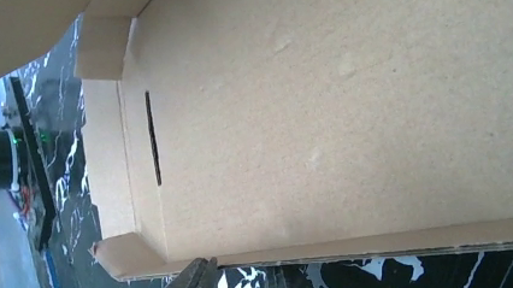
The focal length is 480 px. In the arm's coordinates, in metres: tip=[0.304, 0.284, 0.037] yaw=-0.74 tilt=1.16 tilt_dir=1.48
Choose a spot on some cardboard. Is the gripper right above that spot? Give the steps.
Cardboard: at (369, 87)
Spot straight below the gripper: (295, 259)
Offset right in the image ≈ 0.034 m
Offset up in the image ≈ 0.052 m
Image right, in the arm's axes = (cos(yaw), sin(yaw)) = (cos(-0.74), sin(-0.74)) = (0.738, -0.674)
Image up, in the arm's axes = (-sin(yaw), cos(yaw)) = (0.674, 0.738)
Move = offset right × image right + offset up × image up = 0.034 × (0.738, -0.674) + 0.052 × (0.674, 0.738) = (0.060, 0.015) m
New position = tip + move = (0.304, 0.284) + (0.060, 0.015) = (0.364, 0.299) m
Distance to move = √(0.060² + 0.015²) = 0.062 m
Lined up (within 0.02 m)? 0.062 ≥ 0.02, so no
